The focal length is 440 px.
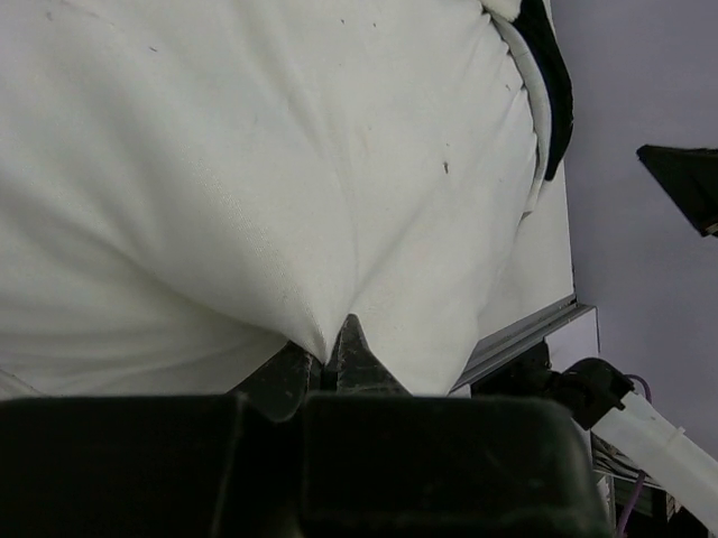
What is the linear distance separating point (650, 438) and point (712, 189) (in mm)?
296

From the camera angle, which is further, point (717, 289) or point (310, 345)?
point (717, 289)

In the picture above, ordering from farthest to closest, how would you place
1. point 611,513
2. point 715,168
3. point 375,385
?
point 611,513 → point 715,168 → point 375,385

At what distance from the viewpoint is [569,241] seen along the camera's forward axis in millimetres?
776

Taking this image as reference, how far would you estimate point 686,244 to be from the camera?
0.700 metres

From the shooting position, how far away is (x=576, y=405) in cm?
55.4

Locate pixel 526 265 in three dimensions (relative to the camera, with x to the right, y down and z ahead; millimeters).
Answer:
(276, -13, 689)

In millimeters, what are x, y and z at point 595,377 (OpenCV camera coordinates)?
(310, 132, 553)

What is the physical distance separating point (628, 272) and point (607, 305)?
2.92 inches

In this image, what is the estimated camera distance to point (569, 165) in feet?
2.627

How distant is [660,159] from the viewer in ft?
1.284

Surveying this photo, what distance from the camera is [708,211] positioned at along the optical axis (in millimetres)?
375

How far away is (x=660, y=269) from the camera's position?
0.735 metres

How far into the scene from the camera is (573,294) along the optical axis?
830 mm

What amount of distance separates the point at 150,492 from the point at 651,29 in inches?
34.98

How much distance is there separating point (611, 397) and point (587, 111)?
49.9 centimetres

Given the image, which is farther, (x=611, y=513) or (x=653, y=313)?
(x=611, y=513)
